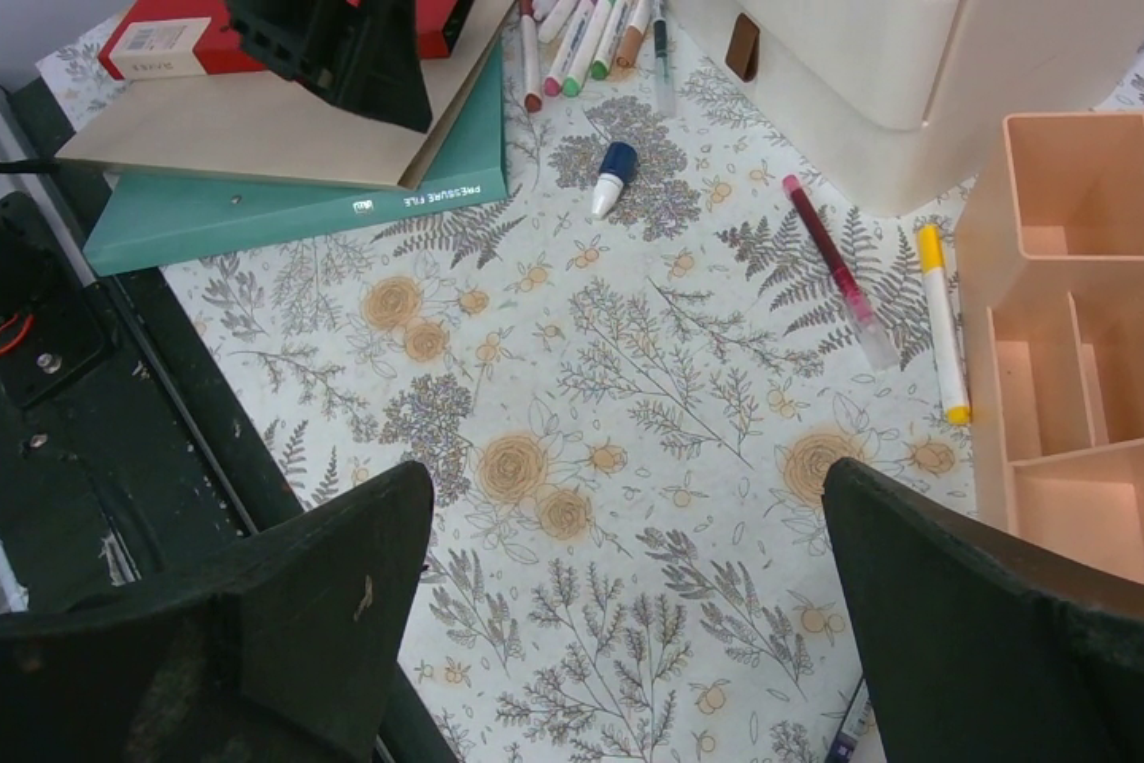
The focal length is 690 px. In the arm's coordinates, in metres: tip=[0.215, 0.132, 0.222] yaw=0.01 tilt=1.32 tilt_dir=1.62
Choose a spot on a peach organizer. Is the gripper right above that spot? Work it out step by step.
Peach organizer: at (1127, 229)
Going straight down, the gripper lands at: (698, 609)
Gap right in the image: about 0.220 m
Gap up in the image: about 0.163 m
Image right, in the arm's axes = (cos(yaw), sin(yaw)) = (cos(0.01), sin(0.01)) = (1.000, 0.010)
Image up, in the arm's axes = (-sin(yaw), cos(yaw)) = (-0.010, 1.000)
Move = gap right * image right + gap up * image up = 0.220 * (1.000, 0.010) + 0.163 * (-0.010, 1.000) = (0.218, 0.165) m
Goal = tip + move = (0.215, 0.132) + (0.218, 0.165) = (0.433, 0.297) m
Distance to move = sqrt(0.218^2 + 0.165^2) = 0.273 m
Lined up (within 0.02 m)? 0.273 >= 0.02, so no
